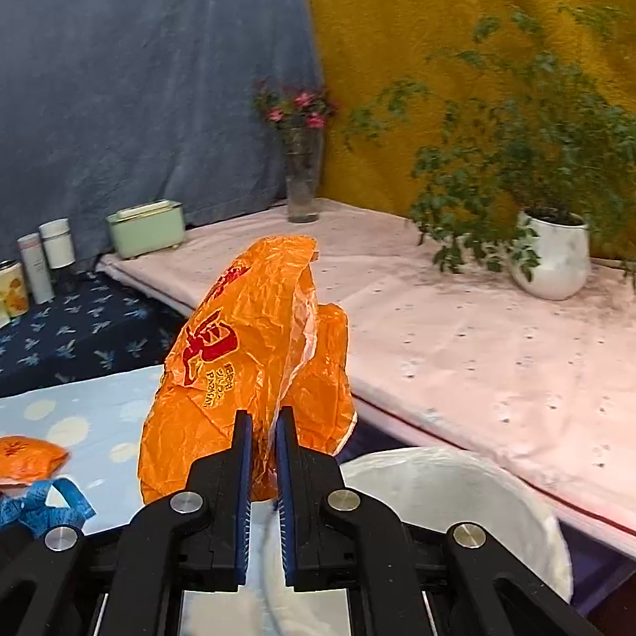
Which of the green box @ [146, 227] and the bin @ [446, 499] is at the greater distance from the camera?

The green box.

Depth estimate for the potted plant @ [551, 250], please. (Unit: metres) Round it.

0.53 metres.

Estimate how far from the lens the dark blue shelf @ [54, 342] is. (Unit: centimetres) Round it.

78 centimetres.

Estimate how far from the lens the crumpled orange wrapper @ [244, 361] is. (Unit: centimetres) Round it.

15 centimetres.

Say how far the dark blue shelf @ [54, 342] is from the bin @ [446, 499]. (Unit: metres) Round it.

0.78 metres.

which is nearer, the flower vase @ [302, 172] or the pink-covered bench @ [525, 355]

The pink-covered bench.

